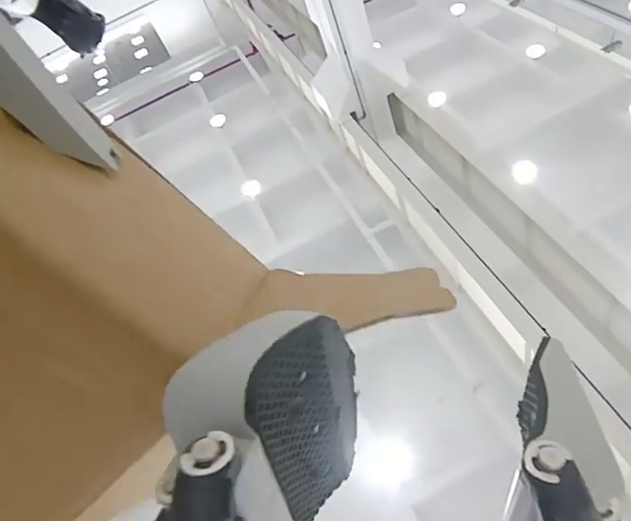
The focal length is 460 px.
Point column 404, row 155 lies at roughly 662 centimetres from the camera.
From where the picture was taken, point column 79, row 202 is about 12 centimetres away.
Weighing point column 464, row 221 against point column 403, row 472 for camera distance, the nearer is point column 403, row 472.
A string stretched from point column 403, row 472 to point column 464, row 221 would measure 294 centimetres.
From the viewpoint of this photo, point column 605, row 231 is 399 centimetres away.
